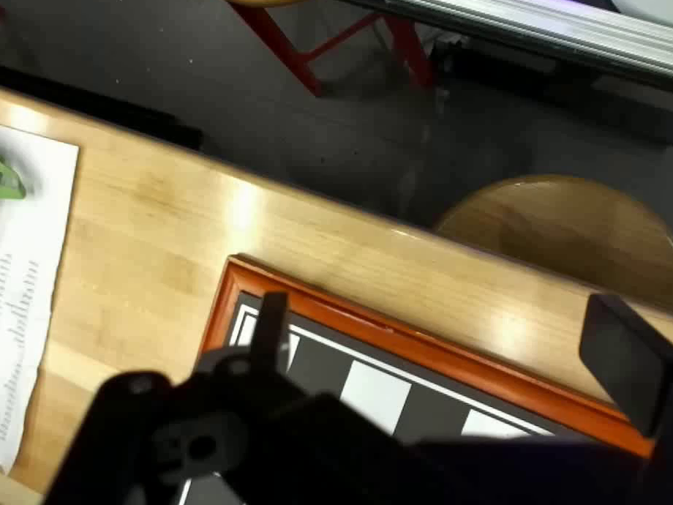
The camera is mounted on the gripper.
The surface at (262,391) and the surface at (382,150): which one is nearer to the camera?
the surface at (262,391)
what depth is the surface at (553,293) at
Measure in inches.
roughly 13.3 inches
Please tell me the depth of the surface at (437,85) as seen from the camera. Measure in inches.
roughly 46.2 inches
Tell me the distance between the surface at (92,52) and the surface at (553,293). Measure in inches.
roughly 55.9 inches
